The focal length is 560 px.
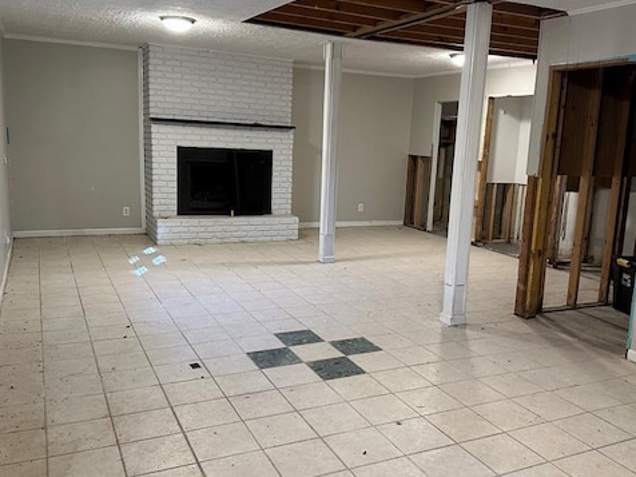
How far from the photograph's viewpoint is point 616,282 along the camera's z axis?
5098 mm

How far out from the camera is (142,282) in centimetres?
528

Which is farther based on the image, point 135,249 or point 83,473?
point 135,249

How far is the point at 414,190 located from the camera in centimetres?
921

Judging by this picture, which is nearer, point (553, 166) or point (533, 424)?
point (533, 424)

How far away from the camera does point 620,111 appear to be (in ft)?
15.6

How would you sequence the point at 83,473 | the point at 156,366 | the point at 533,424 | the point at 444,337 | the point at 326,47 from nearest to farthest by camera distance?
1. the point at 83,473
2. the point at 533,424
3. the point at 156,366
4. the point at 444,337
5. the point at 326,47

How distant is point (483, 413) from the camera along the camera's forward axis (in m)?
2.98

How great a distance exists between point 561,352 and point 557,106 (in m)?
1.95

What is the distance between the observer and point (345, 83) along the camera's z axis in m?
8.61

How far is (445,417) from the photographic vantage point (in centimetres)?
292

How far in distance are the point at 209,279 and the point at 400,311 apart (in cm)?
194

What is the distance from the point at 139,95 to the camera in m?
7.35

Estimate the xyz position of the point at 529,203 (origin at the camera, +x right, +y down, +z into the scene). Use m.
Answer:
(1.77, -0.29, 4.59)

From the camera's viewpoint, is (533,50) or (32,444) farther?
(533,50)

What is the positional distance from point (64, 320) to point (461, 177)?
10.4 feet

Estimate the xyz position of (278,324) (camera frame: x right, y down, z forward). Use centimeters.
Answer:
(-30, 66, 428)

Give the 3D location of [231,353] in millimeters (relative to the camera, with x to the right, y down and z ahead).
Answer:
(-567, 756, 3682)

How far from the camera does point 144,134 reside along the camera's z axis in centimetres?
738

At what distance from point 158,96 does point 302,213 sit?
112 inches

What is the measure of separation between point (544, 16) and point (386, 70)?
4.19 m

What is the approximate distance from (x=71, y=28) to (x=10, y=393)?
440 centimetres

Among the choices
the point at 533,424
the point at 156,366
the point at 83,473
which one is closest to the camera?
the point at 83,473
